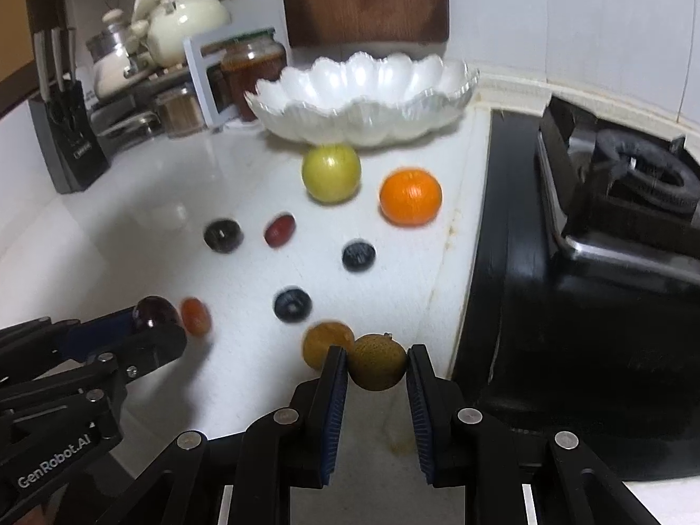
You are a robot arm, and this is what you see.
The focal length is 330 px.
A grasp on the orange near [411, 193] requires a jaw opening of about 44 mm.
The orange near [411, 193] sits 215 mm from the camera.
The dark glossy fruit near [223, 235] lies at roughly 221 mm from the camera.
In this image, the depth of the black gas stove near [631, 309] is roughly 158 mm.
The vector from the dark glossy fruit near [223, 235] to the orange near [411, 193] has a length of 139 mm.
